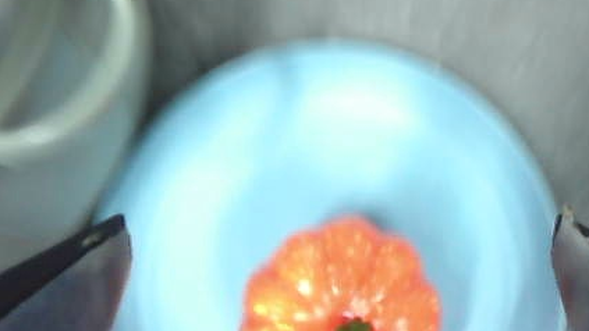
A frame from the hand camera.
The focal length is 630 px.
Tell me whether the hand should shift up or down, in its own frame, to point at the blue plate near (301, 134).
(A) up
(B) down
B

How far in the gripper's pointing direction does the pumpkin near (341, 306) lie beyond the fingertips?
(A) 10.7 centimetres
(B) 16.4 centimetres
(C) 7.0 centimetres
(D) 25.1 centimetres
C

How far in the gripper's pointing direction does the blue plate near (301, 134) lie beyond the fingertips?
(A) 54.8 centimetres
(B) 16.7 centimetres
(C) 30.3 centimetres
B

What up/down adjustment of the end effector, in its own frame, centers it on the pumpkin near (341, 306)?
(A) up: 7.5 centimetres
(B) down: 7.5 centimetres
B

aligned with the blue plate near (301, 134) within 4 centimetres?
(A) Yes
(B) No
B

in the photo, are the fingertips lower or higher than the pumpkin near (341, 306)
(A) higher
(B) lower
A

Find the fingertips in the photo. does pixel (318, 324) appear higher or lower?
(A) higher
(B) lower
B

